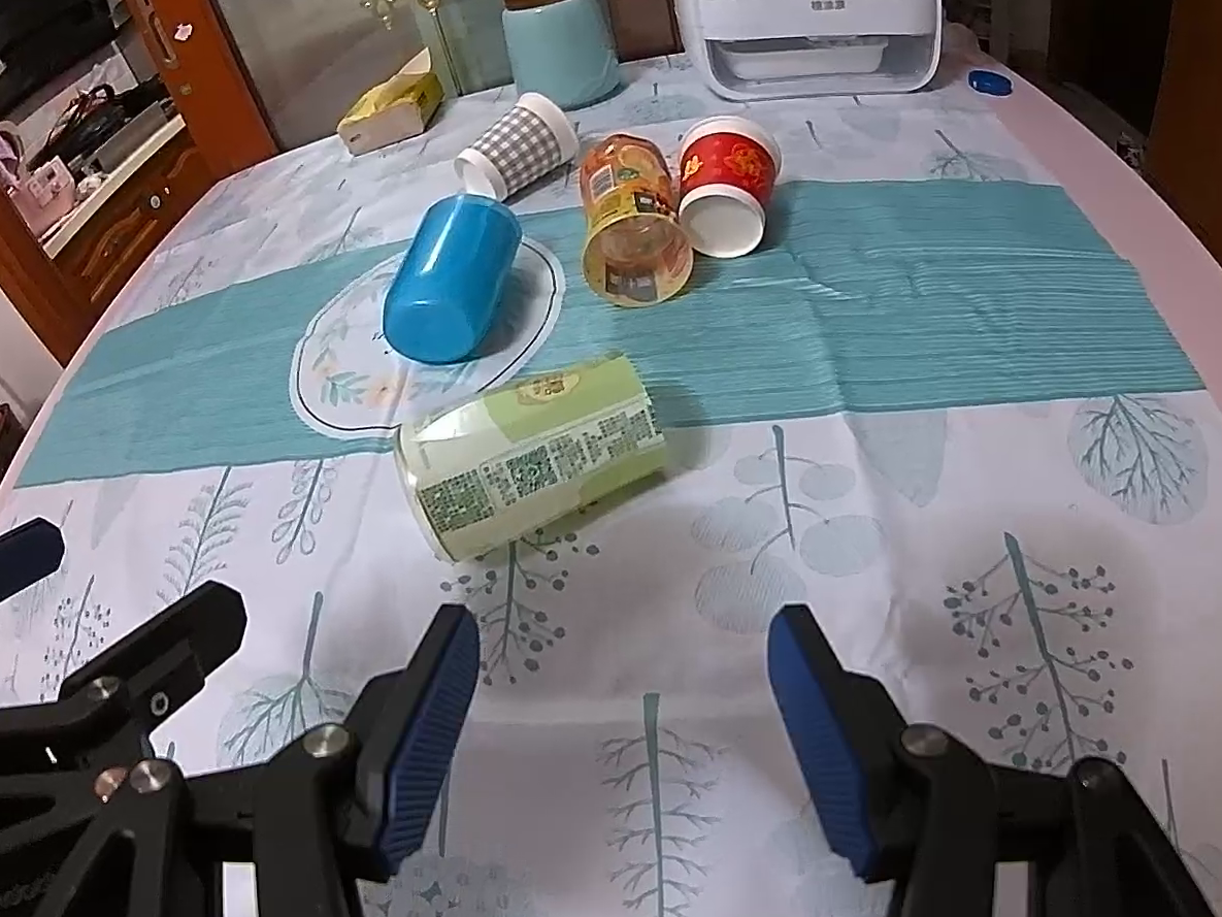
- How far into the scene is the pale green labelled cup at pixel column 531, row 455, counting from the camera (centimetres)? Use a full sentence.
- The distance between the lens and the pale green labelled cup at pixel column 531, row 455 is 24.6 cm.
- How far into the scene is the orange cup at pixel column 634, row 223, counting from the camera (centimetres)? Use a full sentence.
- The distance between the lens and the orange cup at pixel column 634, row 223 is 32.9 cm.
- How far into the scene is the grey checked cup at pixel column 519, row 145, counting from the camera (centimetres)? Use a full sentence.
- The distance between the lens and the grey checked cup at pixel column 519, row 145 is 45.2 cm.
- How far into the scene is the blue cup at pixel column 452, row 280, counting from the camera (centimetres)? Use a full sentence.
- The distance between the lens and the blue cup at pixel column 452, row 280 is 33.9 cm.
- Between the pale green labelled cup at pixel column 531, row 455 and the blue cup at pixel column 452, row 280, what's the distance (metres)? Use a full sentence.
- The pale green labelled cup at pixel column 531, row 455 and the blue cup at pixel column 452, row 280 are 0.149 m apart.
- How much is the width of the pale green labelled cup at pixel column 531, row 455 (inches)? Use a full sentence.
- The real width of the pale green labelled cup at pixel column 531, row 455 is roughly 2.3 in.
